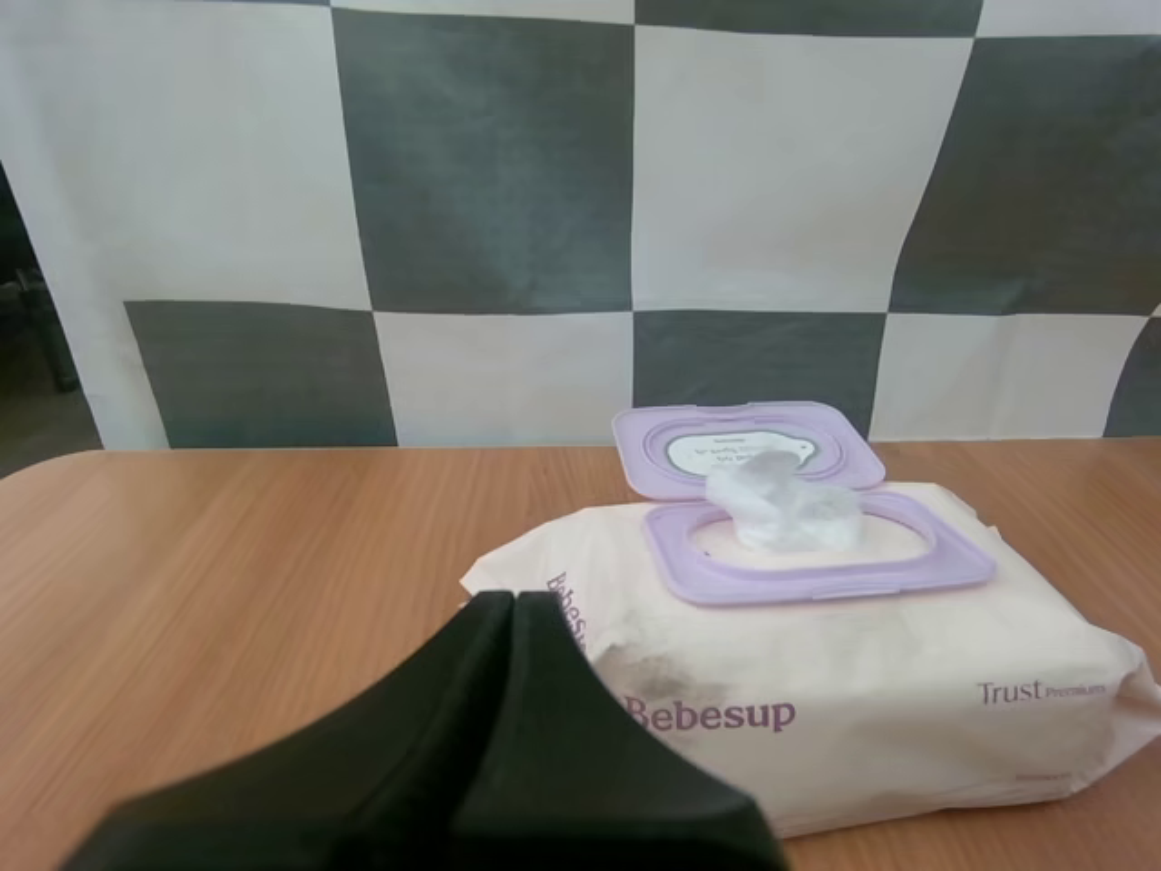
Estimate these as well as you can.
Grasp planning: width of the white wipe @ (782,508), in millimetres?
approx. 51 mm
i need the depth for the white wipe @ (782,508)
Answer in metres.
approx. 0.246 m
